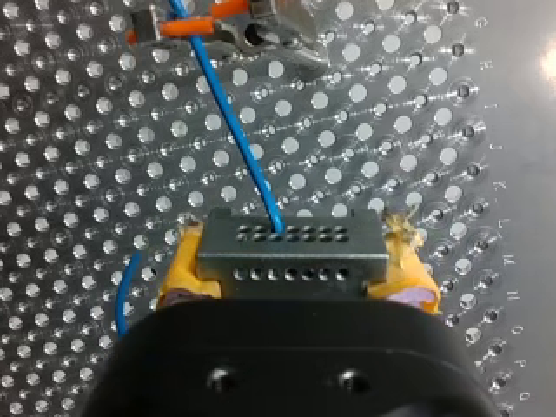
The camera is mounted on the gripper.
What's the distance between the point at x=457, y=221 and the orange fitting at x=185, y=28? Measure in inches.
8.8 inches

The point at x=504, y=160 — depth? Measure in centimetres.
28.8 centimetres

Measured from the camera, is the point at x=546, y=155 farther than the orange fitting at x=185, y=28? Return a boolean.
true

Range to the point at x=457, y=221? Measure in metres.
0.300 metres

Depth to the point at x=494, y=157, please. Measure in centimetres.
28.9 centimetres

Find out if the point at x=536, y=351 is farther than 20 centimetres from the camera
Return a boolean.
true

